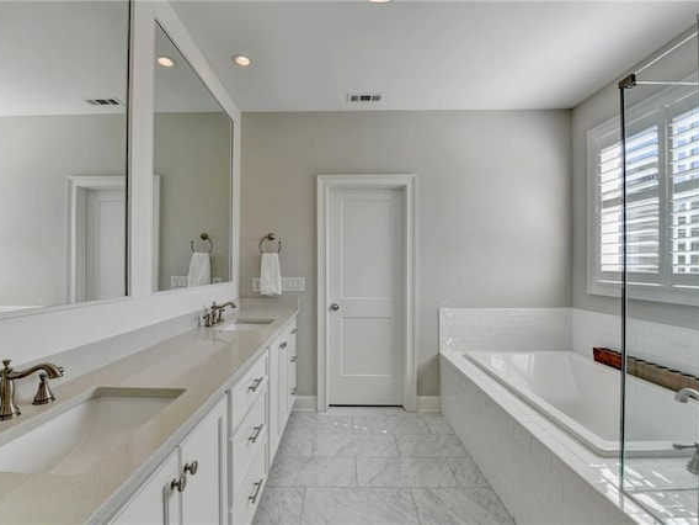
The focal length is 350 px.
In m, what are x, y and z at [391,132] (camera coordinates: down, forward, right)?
(-1.16, 3.16, 0.38)

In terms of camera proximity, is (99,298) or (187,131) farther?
(187,131)

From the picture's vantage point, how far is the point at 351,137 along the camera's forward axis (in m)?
3.16

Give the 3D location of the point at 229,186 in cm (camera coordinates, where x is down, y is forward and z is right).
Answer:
(-62, 293, -98)

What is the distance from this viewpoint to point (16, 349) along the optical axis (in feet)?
3.54

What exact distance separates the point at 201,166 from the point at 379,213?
1.54 meters

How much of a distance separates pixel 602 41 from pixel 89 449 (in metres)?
3.19

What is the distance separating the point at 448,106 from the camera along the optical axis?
3.07m

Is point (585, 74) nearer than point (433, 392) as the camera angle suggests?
Yes

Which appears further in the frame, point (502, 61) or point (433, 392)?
point (433, 392)

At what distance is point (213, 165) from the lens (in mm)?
2567

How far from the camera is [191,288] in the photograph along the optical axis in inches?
87.7

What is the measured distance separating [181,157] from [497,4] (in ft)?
6.34

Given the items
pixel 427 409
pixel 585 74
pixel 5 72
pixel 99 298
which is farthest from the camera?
pixel 427 409

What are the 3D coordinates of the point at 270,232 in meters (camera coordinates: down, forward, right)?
(-0.27, 3.17, -0.70)

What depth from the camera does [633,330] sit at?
1.56 metres

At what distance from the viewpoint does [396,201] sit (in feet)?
10.6

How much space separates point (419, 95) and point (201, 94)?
5.39 feet

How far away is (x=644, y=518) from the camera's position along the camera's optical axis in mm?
1093

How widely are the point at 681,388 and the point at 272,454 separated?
195cm

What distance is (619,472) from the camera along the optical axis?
4.33 feet

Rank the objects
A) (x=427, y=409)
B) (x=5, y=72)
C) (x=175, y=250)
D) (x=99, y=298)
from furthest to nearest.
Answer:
(x=427, y=409), (x=175, y=250), (x=99, y=298), (x=5, y=72)

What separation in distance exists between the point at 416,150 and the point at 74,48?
8.04 feet
